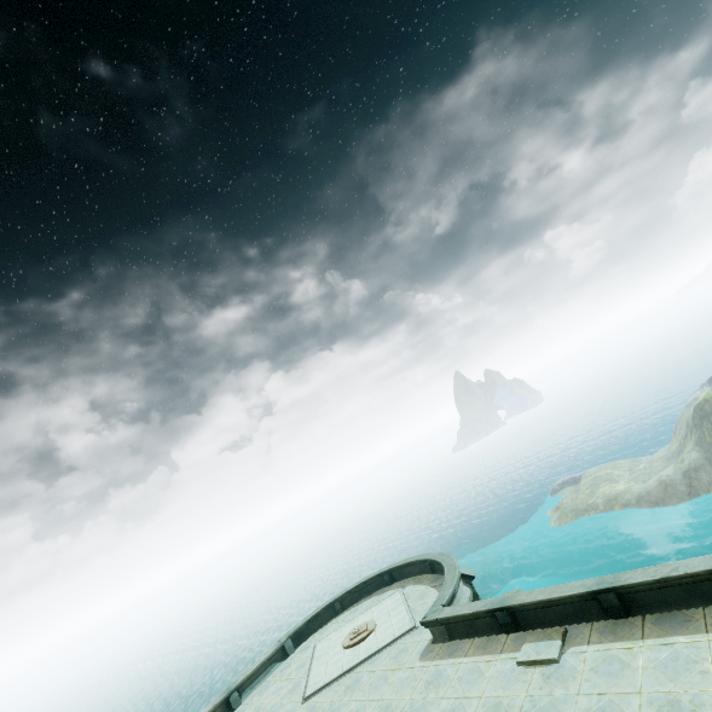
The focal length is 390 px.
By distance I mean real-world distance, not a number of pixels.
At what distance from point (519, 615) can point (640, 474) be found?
43872 mm

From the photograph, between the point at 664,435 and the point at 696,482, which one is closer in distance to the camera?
the point at 696,482

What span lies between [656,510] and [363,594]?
107 ft

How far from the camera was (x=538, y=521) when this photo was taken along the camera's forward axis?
5245cm

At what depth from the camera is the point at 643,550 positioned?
125 feet

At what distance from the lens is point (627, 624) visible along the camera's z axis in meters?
11.1

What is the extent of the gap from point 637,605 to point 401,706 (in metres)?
8.15

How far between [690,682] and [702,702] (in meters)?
0.57

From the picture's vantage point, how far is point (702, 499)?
3637 cm

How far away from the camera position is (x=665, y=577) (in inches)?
420

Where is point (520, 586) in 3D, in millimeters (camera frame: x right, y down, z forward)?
(16533, 23073, 39426)

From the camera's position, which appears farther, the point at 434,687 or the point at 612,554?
the point at 612,554

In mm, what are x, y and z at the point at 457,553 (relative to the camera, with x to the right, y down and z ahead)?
(17775, 34191, 68376)

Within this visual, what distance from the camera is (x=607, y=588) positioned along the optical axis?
1157 centimetres

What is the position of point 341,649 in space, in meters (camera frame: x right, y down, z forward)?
(-0.69, 14.54, 19.67)

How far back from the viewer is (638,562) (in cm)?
3722

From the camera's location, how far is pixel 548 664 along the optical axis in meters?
11.4

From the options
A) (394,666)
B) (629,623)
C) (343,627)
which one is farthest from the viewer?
(343,627)

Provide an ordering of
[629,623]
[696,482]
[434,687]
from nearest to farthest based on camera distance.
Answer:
[629,623], [434,687], [696,482]

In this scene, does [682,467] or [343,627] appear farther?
[682,467]

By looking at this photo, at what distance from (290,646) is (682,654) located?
67.5 ft

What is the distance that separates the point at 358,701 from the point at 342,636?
675 centimetres

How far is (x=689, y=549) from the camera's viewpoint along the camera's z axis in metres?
34.8
